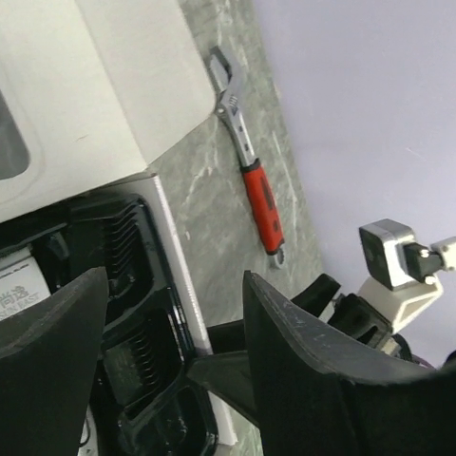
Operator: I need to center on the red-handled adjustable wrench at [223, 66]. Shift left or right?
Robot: Right
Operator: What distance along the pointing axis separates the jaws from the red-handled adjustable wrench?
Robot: 31.0 centimetres
